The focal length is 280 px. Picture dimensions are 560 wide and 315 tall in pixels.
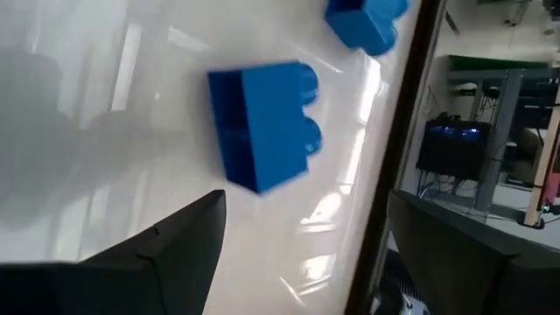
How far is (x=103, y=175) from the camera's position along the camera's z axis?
12.5 centimetres

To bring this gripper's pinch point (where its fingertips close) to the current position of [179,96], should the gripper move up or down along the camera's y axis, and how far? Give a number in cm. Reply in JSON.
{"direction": "up", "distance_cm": 5.0}

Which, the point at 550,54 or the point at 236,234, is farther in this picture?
the point at 550,54

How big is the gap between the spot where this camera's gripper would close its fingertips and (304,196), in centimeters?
11.4

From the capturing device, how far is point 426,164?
100.48 inches

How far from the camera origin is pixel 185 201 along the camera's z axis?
6.09 inches

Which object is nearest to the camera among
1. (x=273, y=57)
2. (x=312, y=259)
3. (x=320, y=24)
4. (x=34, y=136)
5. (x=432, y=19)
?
(x=34, y=136)

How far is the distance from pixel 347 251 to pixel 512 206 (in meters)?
2.862

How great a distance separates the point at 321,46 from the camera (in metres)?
0.205

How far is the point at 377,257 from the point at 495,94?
117.18 inches

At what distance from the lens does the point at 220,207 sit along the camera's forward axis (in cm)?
9.6

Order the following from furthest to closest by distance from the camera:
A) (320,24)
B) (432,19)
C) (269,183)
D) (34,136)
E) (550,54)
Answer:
1. (550,54)
2. (432,19)
3. (320,24)
4. (269,183)
5. (34,136)

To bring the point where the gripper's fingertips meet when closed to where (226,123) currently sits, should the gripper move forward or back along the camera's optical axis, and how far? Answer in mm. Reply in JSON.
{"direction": "forward", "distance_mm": 42}

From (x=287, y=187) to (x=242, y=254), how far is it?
0.055m

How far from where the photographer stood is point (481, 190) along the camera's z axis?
7.506 feet

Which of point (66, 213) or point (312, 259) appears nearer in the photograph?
point (66, 213)

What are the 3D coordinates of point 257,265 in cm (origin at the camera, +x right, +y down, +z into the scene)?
(-1.4, 7.6, 20.1)

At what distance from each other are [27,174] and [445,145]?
9.189 ft

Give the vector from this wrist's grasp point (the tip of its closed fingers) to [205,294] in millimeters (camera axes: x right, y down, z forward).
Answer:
(-33, 23, -23)

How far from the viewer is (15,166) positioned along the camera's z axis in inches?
4.14

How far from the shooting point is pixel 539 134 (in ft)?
7.475

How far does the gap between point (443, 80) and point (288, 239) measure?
3.011 m

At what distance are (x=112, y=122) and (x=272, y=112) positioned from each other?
0.072 meters

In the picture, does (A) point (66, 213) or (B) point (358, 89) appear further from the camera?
(B) point (358, 89)

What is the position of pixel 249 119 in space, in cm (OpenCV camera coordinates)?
(-1.3, -1.9, 13.4)

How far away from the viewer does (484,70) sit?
98.18 inches

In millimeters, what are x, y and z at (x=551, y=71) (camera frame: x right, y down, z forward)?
(2102, -673, 2163)
